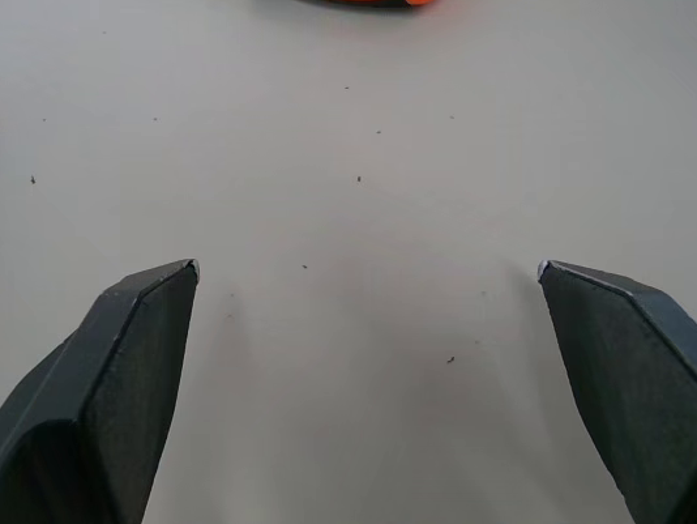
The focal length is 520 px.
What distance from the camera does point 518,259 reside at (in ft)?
0.388

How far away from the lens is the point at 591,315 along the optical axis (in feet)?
0.280

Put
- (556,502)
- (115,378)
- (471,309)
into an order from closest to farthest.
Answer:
(115,378), (556,502), (471,309)

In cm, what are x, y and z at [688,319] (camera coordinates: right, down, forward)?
(4.6, 0.8, 7.2)

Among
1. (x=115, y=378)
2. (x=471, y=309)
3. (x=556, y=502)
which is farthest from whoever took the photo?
(x=471, y=309)

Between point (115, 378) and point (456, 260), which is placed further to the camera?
point (456, 260)

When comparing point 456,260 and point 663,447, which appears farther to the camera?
point 456,260

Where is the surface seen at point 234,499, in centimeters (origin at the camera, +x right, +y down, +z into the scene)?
(-2.2, 4.5, 9.7)

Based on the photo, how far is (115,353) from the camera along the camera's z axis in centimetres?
6.4

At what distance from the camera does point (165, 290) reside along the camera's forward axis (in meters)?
0.084

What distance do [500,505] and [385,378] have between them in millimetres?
31

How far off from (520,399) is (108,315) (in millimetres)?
76

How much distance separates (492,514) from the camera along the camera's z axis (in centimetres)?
9.2

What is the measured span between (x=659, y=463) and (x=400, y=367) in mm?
51

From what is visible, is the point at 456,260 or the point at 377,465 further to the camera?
the point at 456,260

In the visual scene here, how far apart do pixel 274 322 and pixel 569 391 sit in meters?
0.063

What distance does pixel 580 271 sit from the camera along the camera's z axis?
0.306 ft

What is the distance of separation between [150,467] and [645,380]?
7.1cm

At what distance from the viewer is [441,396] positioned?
0.345 feet

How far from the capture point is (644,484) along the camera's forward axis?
7.2cm

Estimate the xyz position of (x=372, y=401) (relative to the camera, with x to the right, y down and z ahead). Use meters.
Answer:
(0.005, 0.029, 0.106)

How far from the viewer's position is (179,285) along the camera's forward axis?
92 mm

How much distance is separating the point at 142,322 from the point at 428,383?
59 millimetres
